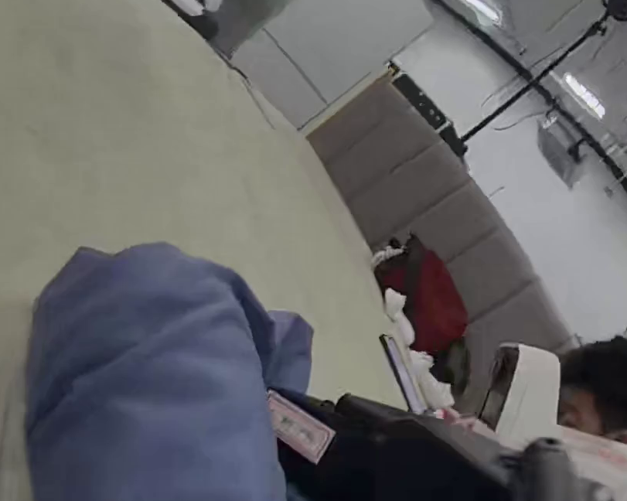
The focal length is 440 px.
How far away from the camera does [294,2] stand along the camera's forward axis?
2.962 meters

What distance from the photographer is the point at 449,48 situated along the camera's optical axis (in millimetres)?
7193

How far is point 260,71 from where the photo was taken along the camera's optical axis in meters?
3.294

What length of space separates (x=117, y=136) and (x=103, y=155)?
4.4 cm

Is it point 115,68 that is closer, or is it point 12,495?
point 12,495

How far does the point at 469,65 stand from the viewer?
6952mm

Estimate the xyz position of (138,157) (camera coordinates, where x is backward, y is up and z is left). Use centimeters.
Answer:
(-34.0, 7.8, 14.3)

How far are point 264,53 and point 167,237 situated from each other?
3.258 metres

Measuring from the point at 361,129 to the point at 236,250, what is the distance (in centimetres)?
106.3

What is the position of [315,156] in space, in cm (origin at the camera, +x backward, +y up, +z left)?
(-135.1, 28.5, -1.1)

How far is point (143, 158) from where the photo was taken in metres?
0.345

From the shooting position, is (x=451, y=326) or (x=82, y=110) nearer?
(x=82, y=110)

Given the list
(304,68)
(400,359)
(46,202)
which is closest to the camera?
(46,202)

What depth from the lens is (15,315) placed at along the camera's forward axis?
15.3 centimetres

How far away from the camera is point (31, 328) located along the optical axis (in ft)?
0.516

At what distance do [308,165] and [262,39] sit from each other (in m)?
2.397

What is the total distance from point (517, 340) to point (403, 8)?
10.117 feet

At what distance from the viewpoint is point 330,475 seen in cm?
17.2

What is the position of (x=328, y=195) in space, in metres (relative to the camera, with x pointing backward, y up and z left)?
(-1.143, 0.140, -0.040)

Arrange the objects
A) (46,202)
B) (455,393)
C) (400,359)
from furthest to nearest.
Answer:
1. (455,393)
2. (400,359)
3. (46,202)

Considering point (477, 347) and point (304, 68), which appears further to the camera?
point (304, 68)

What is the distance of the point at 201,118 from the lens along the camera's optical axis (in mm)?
566

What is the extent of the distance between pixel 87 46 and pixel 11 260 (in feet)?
1.036
